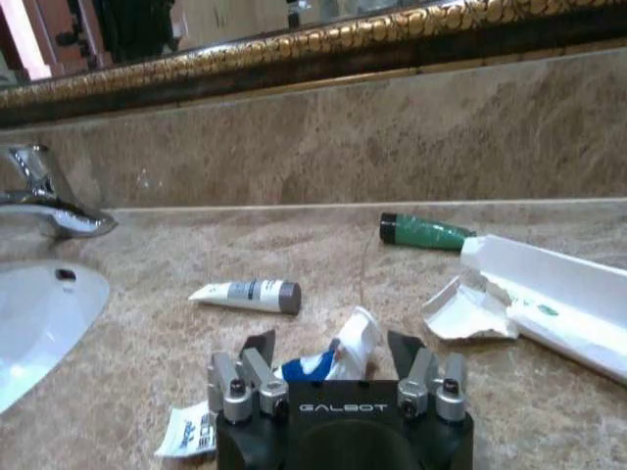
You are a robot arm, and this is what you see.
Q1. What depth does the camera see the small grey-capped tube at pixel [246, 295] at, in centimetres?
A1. 30.0 centimetres

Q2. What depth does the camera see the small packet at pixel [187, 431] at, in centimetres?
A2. 20.8 centimetres

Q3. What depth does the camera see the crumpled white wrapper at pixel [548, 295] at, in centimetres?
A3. 22.9 centimetres

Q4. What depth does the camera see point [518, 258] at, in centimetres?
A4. 24.3 centimetres

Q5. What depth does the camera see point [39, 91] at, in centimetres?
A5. 53.2 centimetres

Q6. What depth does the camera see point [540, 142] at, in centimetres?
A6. 36.5 centimetres

